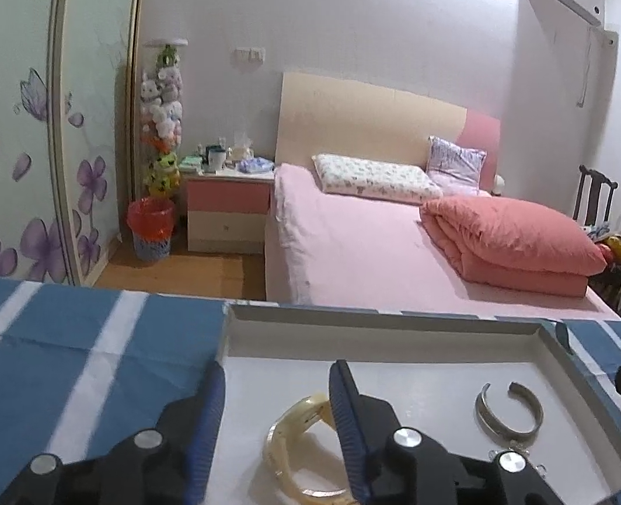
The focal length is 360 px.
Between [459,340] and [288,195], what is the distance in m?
1.376

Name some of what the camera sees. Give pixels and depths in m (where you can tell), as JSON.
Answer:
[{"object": "silver cuff bracelet", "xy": [510, 414]}, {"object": "white tray", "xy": [567, 424], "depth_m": 0.237}, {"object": "cream watch", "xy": [308, 464], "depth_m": 0.192}]

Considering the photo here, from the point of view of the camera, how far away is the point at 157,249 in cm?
177.1

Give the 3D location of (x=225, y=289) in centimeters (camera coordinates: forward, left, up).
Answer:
(166.8, 40.3, -17.3)

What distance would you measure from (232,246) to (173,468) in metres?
1.916

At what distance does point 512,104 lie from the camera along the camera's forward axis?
2106mm

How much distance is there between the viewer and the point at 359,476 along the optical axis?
7.3 centimetres

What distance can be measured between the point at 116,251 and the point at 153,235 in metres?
0.327

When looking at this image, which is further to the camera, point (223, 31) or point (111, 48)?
point (223, 31)

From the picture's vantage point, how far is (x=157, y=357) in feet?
0.838

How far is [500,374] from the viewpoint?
292 mm

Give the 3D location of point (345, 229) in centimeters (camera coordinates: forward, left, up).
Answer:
(136.7, -13.3, 8.8)

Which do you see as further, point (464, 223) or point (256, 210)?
point (256, 210)

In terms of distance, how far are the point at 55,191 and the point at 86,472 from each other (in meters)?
1.466

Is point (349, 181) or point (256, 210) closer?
point (349, 181)

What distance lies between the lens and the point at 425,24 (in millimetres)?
1839

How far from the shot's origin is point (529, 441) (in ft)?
0.725

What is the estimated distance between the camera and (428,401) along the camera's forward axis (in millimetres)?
255
